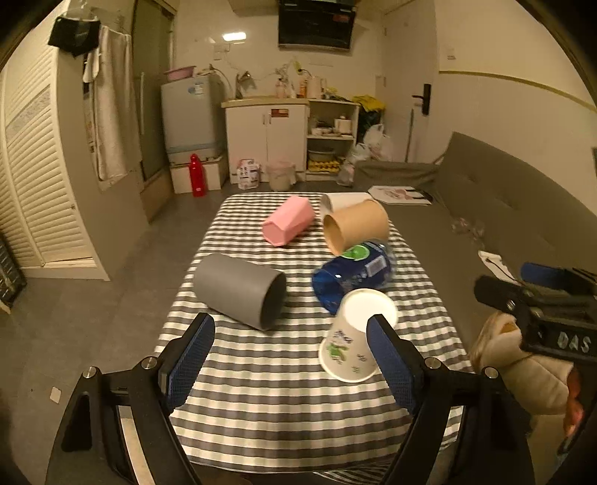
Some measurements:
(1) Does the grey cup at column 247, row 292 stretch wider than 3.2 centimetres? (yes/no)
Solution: Yes.
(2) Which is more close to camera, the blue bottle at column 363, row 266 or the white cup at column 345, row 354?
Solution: Going with the white cup.
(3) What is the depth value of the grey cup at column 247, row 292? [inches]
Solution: Around 9 inches.
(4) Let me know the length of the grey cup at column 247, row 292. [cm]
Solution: Maybe 12 centimetres.
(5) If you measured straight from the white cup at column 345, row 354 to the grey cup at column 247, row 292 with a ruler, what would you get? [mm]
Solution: approx 114 millimetres
